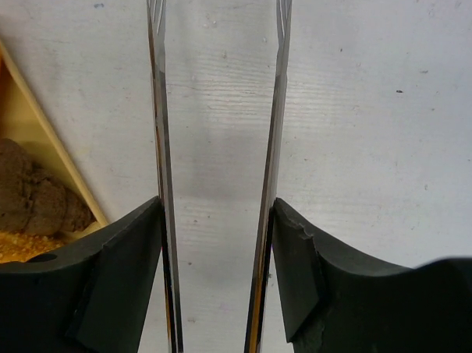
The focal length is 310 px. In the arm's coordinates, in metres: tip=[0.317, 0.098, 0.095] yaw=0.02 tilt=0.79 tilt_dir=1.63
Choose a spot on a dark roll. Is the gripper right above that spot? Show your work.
Dark roll: pixel (20, 189)
Spot straight below the gripper: (226, 182)
Gap right in the image ≈ -0.117 m
Gap up in the image ≈ 0.002 m
Image right, in the arm's axes = (cos(yaw), sin(yaw)) = (cos(0.02), sin(0.02)) = (1.000, 0.020)
Image up, in the arm's axes = (-sin(yaw), cos(yaw)) = (-0.020, 1.000)
Move = gap right · image right + gap up · image up = -0.117 · (1.000, 0.020) + 0.002 · (-0.020, 1.000) = (-0.117, 0.000) m
Target = tip + move = (0.317, 0.098) + (-0.117, 0.000) = (0.200, 0.098) m
Length of the move = √((-0.117)² + 0.000²) = 0.117 m
Lined up (within 0.02 m)? 0.117 ≥ 0.02, so no
